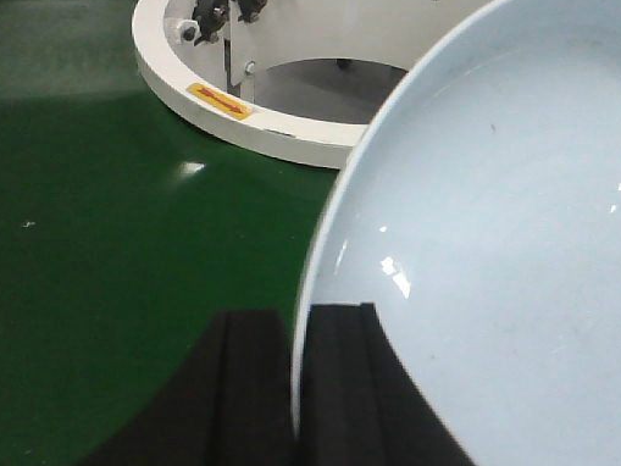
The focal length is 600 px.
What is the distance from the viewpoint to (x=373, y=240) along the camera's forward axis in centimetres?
14.5

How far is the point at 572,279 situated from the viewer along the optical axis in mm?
168

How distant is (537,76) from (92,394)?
0.38 meters

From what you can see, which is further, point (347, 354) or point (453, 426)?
point (453, 426)

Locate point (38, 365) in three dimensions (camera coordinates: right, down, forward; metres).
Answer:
(-0.200, 0.097, 0.446)

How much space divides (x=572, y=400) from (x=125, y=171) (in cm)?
52.0

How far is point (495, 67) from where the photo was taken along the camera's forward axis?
6.04 inches

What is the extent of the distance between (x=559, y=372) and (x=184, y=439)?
11.9cm

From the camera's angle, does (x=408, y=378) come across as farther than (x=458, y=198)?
No

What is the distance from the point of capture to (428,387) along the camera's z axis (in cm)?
15.1

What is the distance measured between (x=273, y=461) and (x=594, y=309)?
0.393ft

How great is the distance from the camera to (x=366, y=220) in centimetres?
14.3

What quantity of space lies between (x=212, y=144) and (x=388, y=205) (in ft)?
1.72

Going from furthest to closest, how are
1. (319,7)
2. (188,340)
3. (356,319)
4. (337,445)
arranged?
(319,7) > (188,340) > (356,319) > (337,445)

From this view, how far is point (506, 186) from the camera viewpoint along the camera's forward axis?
0.526 ft

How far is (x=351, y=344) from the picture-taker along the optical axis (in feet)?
0.33

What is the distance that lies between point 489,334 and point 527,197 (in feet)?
0.12

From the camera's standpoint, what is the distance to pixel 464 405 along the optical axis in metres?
0.15

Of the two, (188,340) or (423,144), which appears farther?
(188,340)

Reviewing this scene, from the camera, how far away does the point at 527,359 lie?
162 mm

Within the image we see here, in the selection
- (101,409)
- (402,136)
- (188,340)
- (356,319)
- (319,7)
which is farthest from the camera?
(319,7)

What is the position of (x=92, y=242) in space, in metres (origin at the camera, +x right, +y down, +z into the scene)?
(-0.195, 0.008, 0.534)

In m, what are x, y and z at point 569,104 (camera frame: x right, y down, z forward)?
(0.070, -0.035, 0.164)
